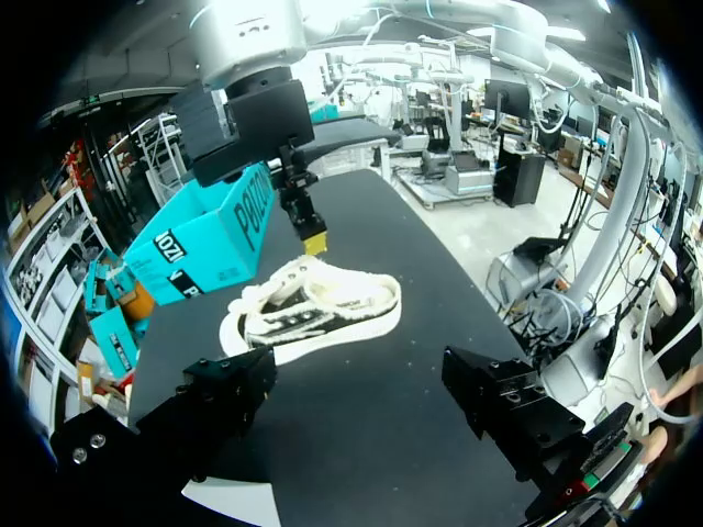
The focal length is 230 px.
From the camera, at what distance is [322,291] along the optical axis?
0.310 m

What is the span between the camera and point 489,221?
5.537 ft

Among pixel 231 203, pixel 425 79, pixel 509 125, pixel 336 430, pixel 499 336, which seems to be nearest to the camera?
pixel 336 430

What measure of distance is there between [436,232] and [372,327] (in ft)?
4.960

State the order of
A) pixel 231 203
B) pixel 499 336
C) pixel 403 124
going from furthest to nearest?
pixel 403 124, pixel 231 203, pixel 499 336

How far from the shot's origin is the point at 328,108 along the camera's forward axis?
226.7 cm

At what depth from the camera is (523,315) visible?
0.854 m

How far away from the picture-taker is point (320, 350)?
299mm

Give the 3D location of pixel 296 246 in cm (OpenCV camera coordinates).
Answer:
(-13.2, -5.1, 47.6)

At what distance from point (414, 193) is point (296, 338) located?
2.010 m

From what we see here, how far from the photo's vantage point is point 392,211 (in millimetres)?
528

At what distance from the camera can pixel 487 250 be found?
144.8 cm

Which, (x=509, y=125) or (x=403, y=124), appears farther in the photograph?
(x=403, y=124)

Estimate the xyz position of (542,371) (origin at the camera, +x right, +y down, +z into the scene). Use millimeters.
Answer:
(800, 442, 706)

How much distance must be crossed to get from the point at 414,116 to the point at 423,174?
1.749 metres

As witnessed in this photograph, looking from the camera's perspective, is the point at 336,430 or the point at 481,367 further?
the point at 336,430

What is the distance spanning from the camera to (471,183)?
177.5 cm

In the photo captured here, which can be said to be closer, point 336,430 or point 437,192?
point 336,430

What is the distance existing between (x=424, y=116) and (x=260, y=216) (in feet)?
12.082

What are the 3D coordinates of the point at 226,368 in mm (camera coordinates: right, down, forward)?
(-50, 37, 72)

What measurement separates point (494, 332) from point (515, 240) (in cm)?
161.6

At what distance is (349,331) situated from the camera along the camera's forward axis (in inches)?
10.96

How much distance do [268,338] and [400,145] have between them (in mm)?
3254
